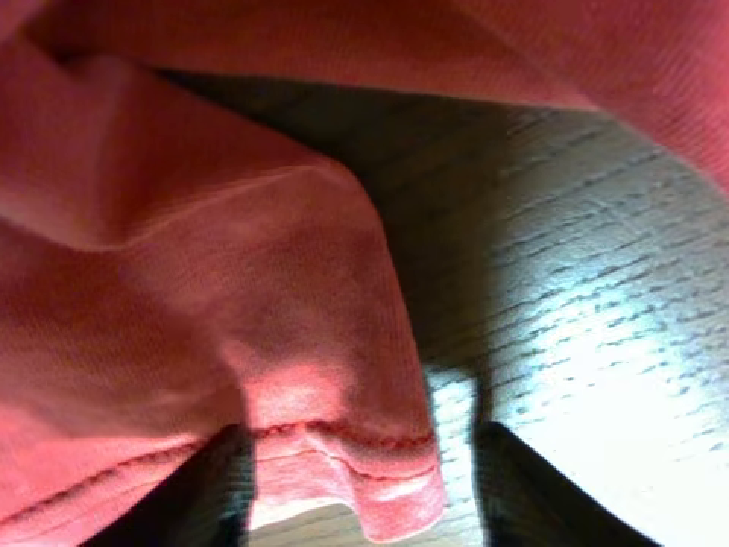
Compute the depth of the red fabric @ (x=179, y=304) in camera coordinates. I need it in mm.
about 79 millimetres
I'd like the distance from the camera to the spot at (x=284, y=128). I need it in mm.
about 75 millimetres
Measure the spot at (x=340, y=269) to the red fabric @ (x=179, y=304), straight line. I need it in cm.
about 2.7 centimetres
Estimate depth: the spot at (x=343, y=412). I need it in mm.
about 89 millimetres
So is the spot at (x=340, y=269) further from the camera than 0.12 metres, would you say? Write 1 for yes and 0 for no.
0
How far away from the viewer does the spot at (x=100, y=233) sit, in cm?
about 6.6 centimetres
